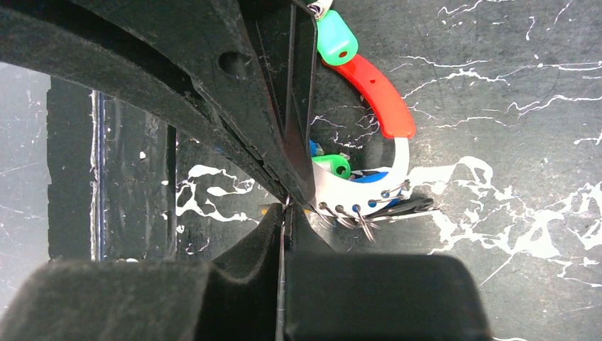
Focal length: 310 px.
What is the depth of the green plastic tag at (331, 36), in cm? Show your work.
Real span: about 2.9 cm
Opposite edges: (319, 19), (348, 60)
Span in pixels = sqrt((348 - 319)^2 + (60 - 19)^2) = 50 px
Depth = focal length * real span / span in pixels = 310 * 2.9 / 50 = 18.0 cm
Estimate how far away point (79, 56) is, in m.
0.068
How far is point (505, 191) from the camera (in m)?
0.179
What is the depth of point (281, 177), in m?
0.121
